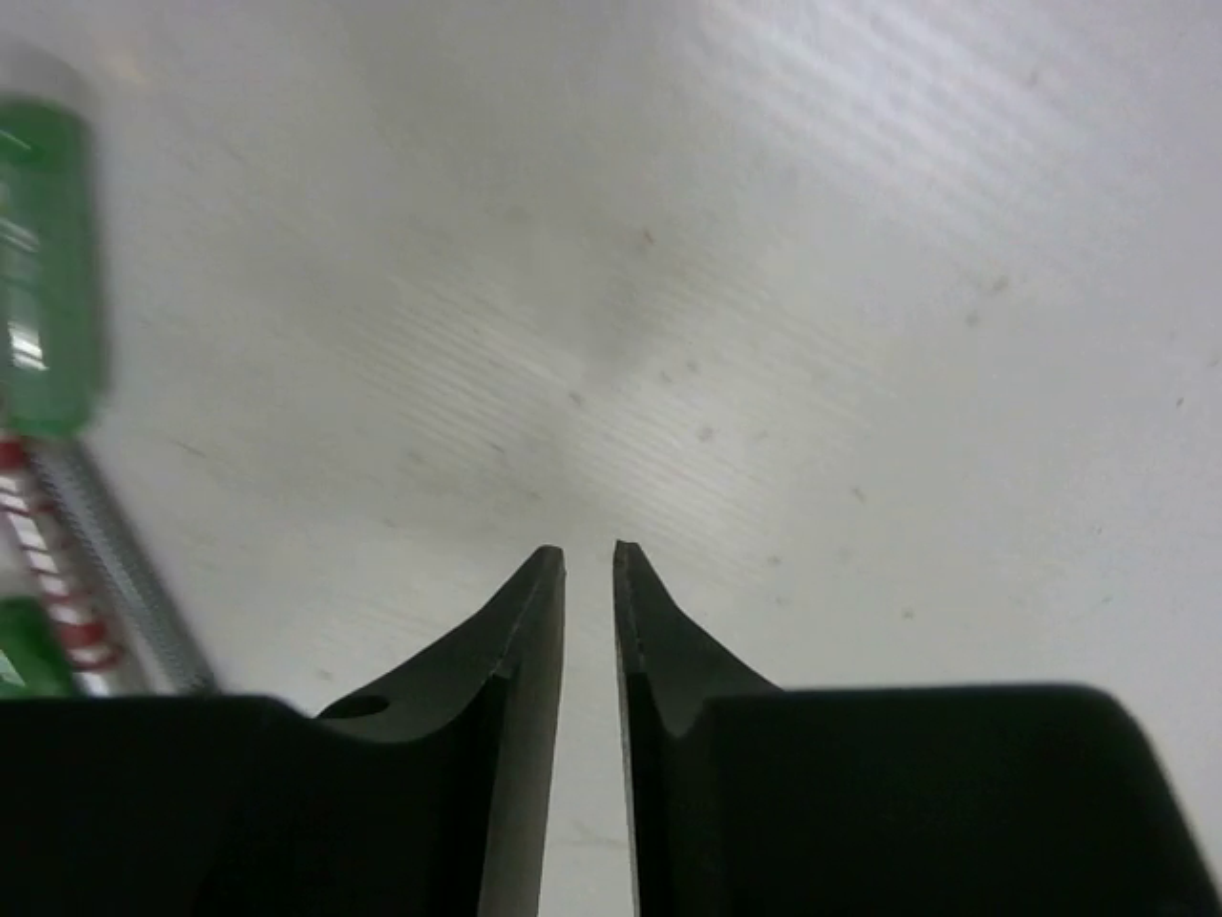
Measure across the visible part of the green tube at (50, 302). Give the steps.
Real size ≈ 8.2 cm
Edges: (50, 58), (50, 438)
Apparent size = 438 - 58 = 380 px
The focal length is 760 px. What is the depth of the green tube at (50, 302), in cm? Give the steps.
Distance from the camera = focal length * real size / apparent size = 760 * 8.2 / 380 = 16.4 cm
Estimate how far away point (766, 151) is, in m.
0.16
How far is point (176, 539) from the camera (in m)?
0.21
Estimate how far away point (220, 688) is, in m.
0.24
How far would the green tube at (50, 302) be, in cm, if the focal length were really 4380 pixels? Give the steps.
Distance from the camera = focal length * real size / apparent size = 4380 * 8.2 / 380 = 94.5 cm
